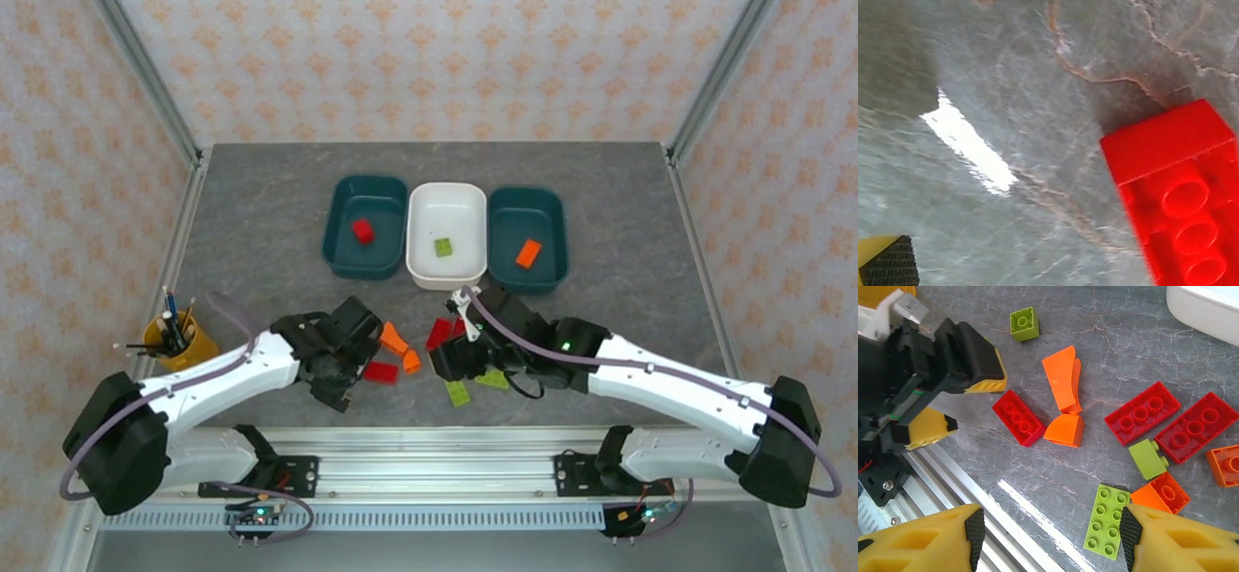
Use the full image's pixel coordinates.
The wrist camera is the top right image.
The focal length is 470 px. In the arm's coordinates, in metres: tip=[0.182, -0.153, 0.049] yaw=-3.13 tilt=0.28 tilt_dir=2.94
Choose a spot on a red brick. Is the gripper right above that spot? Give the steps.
Red brick: at (1186, 203)
Where the gripper would land: (1065, 141)
Gap right in the picture ≈ 0.027 m
Gap up in the picture ≈ -0.011 m
Picture right, in the arm's axes = (cos(yaw), sin(yaw)) = (cos(-3.13), sin(-3.13)) = (-1.000, -0.012)
Picture up, in the arm's axes = (-sin(yaw), cos(yaw)) = (0.012, -1.000)
Move = gap right × picture right + gap up × picture up = 0.027 × (-1.000, -0.012) + (-0.011) × (0.012, -1.000) = (-0.027, 0.011) m
Target = tip + move = (0.182, -0.153) + (-0.027, 0.011) = (0.155, -0.142) m
Length of the move = √((-0.027)² + 0.011²) = 0.029 m
Lined up (within 0.02 m)? 0.029 ≥ 0.02, so no
